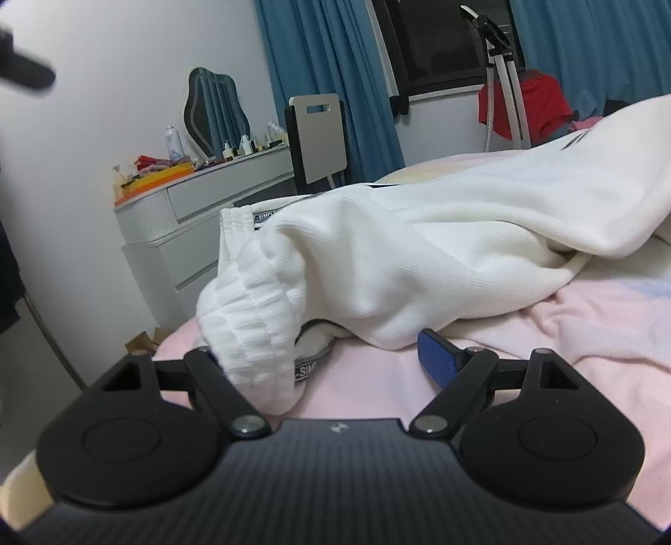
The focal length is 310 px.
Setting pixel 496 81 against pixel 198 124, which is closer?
pixel 496 81

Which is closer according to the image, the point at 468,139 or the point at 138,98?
the point at 138,98

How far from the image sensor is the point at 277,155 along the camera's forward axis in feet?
4.681

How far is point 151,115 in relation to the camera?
1.220m

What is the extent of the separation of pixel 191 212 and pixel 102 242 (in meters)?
0.515

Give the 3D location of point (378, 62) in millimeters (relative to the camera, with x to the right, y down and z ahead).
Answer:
(205, -1135, 1494)

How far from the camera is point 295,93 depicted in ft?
5.964

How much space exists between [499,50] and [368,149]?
1.037 meters

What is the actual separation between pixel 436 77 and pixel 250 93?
115.6 centimetres

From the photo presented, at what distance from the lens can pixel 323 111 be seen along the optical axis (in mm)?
1294

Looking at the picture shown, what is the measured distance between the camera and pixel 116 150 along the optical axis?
1.101m

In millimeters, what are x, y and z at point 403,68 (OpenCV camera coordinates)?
(368, -1179, 1593)

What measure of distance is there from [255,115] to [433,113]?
43.27 inches

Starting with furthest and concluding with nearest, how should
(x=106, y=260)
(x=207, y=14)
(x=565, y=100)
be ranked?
(x=207, y=14)
(x=106, y=260)
(x=565, y=100)

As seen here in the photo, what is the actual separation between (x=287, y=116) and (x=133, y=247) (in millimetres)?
839

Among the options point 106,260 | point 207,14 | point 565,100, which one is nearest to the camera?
point 565,100

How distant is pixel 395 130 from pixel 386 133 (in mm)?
54

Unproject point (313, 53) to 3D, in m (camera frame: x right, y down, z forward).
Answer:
(-0.178, -1.318, 1.628)

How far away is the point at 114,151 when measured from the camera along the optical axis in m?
1.093

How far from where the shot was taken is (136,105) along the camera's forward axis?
113.8cm

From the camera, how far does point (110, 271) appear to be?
44.54 inches

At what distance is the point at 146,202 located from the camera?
3.050ft

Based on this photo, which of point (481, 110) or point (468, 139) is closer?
point (481, 110)
